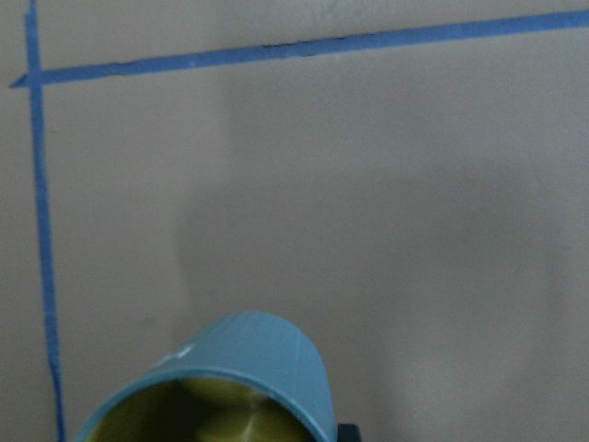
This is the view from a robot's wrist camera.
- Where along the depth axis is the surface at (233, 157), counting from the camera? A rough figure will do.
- 28 centimeters.
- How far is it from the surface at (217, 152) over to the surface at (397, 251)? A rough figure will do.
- 13 centimeters.
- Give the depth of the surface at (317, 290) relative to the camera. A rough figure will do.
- 28 centimeters.
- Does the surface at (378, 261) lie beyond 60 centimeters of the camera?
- No.
